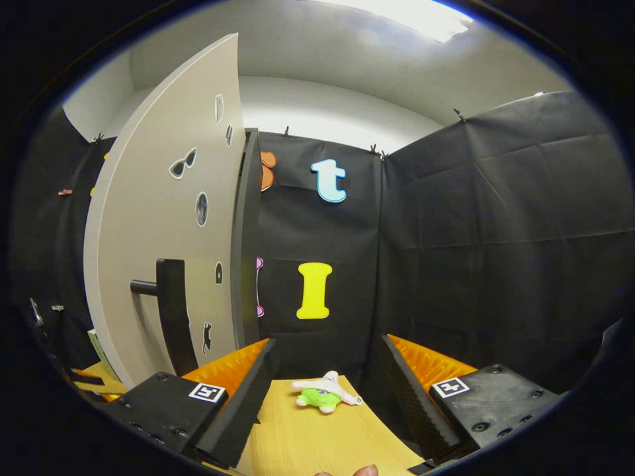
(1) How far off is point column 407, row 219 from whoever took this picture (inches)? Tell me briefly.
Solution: Point column 407, row 219 has a depth from the camera of 36.6 inches.
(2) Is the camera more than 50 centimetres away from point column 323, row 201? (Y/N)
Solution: Y
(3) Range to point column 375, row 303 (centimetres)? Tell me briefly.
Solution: The z-distance from the camera to point column 375, row 303 is 105.8 centimetres.
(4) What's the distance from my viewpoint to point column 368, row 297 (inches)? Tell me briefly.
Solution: The distance from the camera to point column 368, row 297 is 41.7 inches.
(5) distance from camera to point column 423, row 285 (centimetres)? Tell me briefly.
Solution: The camera is separated from point column 423, row 285 by 78.8 centimetres.
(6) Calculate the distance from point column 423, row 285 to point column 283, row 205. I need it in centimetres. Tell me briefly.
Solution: Going straight from point column 423, row 285 to point column 283, row 205 covers 73.8 centimetres.
